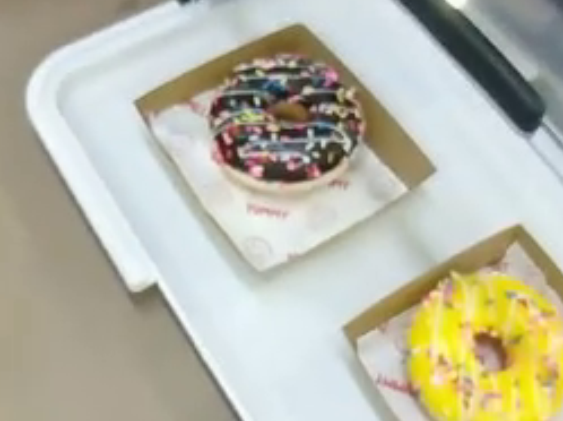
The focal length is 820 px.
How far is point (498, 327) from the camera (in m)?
0.43
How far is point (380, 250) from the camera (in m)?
0.48
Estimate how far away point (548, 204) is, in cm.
49.6
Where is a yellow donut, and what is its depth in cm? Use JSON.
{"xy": [489, 345], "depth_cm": 42.6}
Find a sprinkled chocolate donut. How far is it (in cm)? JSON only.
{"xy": [288, 125], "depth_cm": 47.9}
